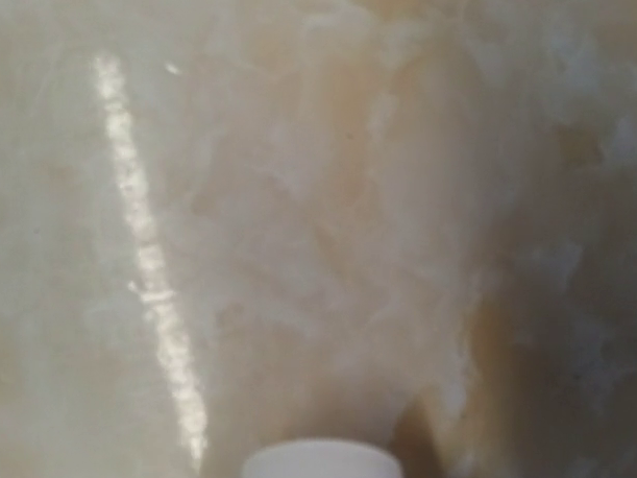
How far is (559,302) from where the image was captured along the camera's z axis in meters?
0.104

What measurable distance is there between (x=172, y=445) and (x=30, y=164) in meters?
0.067

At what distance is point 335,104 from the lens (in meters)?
0.104

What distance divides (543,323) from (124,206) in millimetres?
89

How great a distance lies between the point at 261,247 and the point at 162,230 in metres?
0.021

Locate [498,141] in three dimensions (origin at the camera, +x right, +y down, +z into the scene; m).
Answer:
(0.036, -0.020, 0.104)

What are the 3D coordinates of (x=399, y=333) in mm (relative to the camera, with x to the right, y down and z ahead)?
(16, 19, 104)

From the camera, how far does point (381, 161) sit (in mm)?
104

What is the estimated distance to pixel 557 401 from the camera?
104 millimetres

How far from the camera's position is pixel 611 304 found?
0.103 m

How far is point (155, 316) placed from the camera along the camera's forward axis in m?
0.105

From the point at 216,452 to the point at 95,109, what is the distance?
76mm

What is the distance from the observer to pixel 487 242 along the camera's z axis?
10.4cm

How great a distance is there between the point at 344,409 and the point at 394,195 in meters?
0.044

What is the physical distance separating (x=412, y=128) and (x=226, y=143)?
0.122ft

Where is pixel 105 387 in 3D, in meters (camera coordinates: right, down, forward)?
(-0.045, 0.031, 0.105)

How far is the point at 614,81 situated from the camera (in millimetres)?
103

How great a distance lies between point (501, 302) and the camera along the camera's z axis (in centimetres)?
10.4
